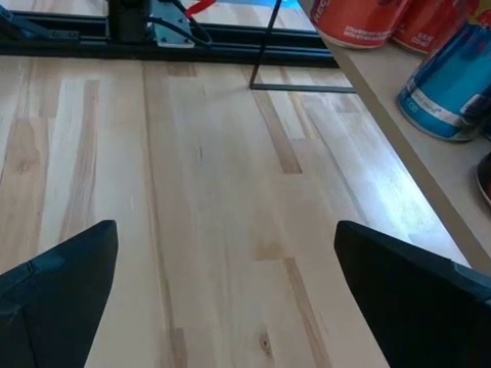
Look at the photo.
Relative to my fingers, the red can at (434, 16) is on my right.
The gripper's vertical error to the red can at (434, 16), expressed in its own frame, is 8 cm up.
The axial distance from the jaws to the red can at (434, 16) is 17 cm.
